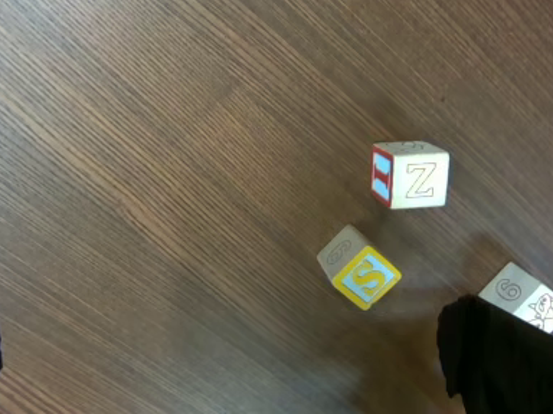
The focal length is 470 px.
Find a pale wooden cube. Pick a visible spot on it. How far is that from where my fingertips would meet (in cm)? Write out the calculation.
Where the fingertips would meet: at (224, 321), depth ≈ 9.5 cm
Pale wooden cube: at (409, 176), depth ≈ 24.4 cm
Ahead = object depth - fingertip depth = 24.4 - 9.5 = 14.9 cm
Right of the fingertips ≈ 9.5 cm
Down from the fingertips ≈ -2.3 cm
Total distance = √(ahead² + right² + down²) = √(14.9² + 9.5² + (-2.3)²) = 17.8 cm
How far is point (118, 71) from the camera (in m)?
0.25
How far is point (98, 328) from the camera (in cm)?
28.2
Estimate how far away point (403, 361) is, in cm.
30.7
